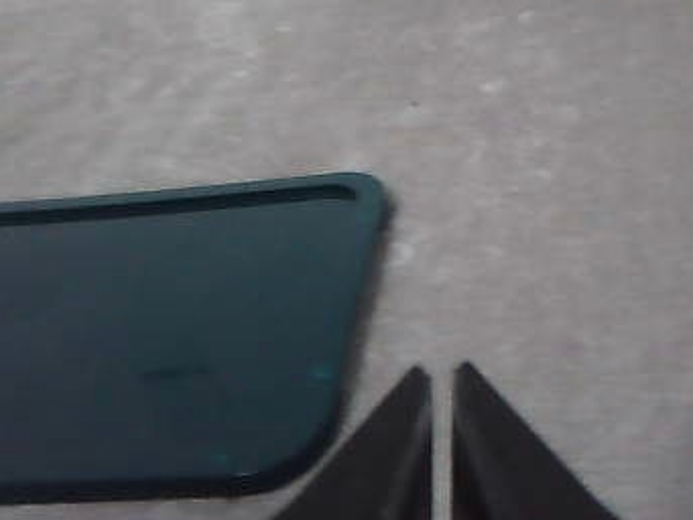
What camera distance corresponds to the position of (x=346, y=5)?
1.911 feet

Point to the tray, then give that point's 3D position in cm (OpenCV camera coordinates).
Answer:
(74, 362), at (-9.7, 3.6, 34.5)

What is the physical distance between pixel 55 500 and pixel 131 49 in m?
0.363

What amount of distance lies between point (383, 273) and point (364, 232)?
0.071ft

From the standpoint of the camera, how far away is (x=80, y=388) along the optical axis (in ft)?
1.091

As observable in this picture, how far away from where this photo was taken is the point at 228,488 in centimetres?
28.4

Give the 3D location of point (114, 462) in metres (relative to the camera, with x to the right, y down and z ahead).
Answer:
(-0.070, 0.062, 0.298)

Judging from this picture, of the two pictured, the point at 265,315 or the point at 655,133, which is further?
the point at 655,133

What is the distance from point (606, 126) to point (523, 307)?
0.406 ft

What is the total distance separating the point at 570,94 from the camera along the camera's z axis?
0.429 meters

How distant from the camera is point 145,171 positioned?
455 mm

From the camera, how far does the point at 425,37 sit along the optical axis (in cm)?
51.6

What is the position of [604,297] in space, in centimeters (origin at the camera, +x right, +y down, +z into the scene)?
(8.9, 1.3, 31.2)

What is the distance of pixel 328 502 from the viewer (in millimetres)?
89

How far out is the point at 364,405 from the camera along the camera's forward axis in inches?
11.78

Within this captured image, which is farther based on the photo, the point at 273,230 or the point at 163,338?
the point at 273,230

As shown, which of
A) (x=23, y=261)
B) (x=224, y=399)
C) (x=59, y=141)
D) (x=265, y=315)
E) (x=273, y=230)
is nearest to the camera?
(x=224, y=399)

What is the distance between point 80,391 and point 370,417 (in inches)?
9.59
